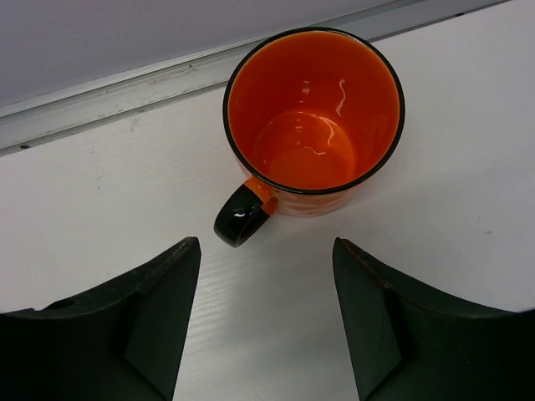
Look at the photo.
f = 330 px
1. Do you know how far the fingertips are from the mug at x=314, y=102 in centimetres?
12.0
